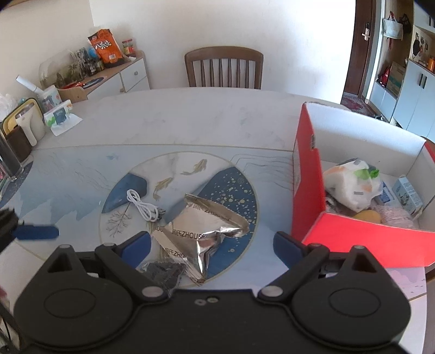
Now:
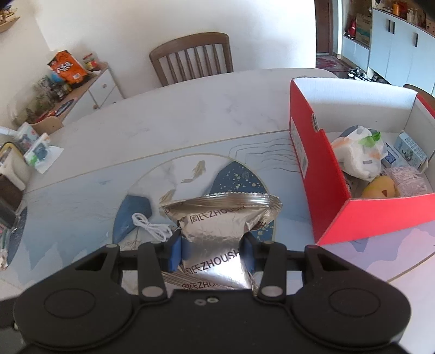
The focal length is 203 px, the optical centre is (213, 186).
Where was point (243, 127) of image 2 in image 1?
[251, 139]
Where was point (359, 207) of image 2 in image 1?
[333, 222]
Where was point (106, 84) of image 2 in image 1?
[137, 72]
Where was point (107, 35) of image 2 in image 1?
[150, 26]
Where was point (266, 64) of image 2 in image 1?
[293, 91]
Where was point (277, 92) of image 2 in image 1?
[292, 116]
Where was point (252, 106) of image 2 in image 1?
[265, 123]
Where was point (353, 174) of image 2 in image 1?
[342, 201]
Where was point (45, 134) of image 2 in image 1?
[68, 101]
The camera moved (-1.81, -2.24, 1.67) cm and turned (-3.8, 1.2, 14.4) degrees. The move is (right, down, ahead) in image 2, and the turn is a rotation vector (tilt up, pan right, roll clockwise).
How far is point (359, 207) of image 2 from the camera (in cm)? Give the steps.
In image 1: (333, 222)
Lens distortion: too large to triangulate
Depth by eye ≈ 13.7 cm
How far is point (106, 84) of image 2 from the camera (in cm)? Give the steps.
In image 1: (137, 72)
Lens distortion: too large to triangulate
Depth by eye ≈ 96.4 cm
